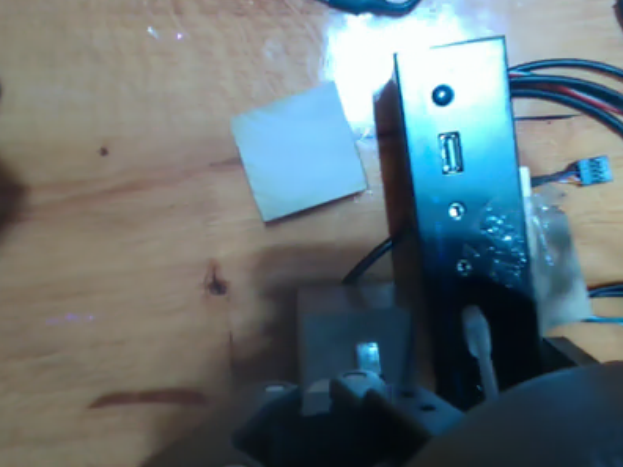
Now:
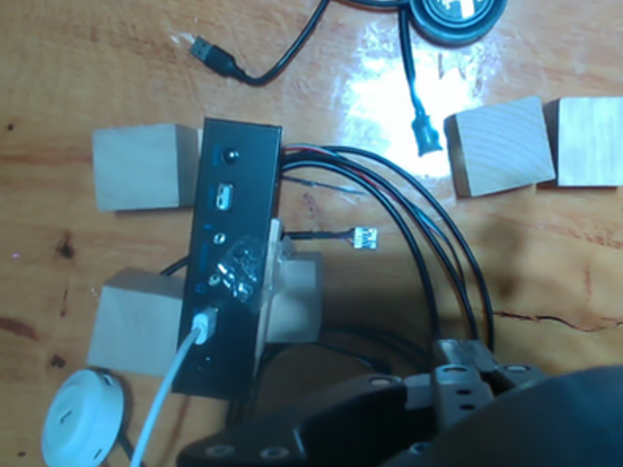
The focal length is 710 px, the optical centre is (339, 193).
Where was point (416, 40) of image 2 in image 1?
out of view
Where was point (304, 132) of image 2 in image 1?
hidden
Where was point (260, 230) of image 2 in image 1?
[508, 185]
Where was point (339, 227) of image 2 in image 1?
[553, 166]
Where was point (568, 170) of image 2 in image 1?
out of view
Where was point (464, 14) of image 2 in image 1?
out of view
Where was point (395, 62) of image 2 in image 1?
out of view
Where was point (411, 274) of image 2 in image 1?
out of view
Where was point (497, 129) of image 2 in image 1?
out of view
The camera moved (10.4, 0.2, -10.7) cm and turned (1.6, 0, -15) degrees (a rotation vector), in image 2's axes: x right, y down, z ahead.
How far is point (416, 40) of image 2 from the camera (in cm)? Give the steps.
Match in image 1: out of view, so can't triangulate
Estimated depth: about 45.1 cm
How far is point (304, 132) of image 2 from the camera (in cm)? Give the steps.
Match in image 1: hidden, so can't triangulate
Estimated depth: about 45.6 cm
